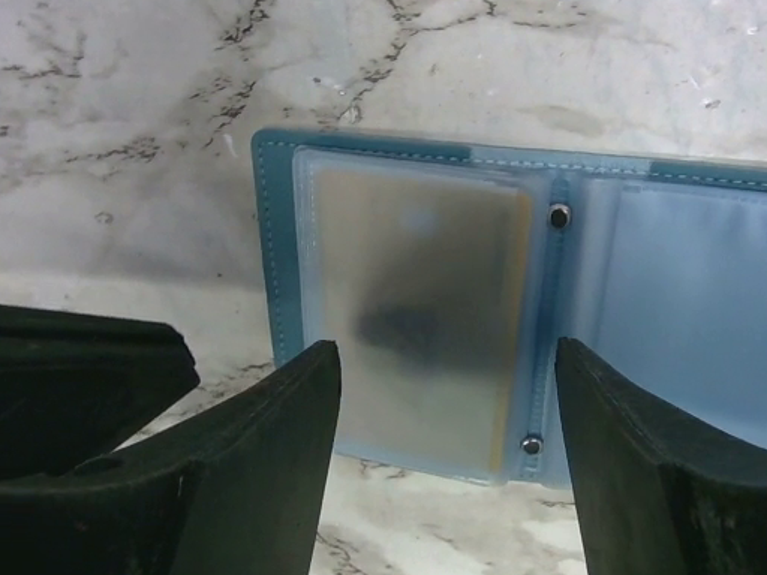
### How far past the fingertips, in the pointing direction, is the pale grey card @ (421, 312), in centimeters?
1.2cm from the fingertips.

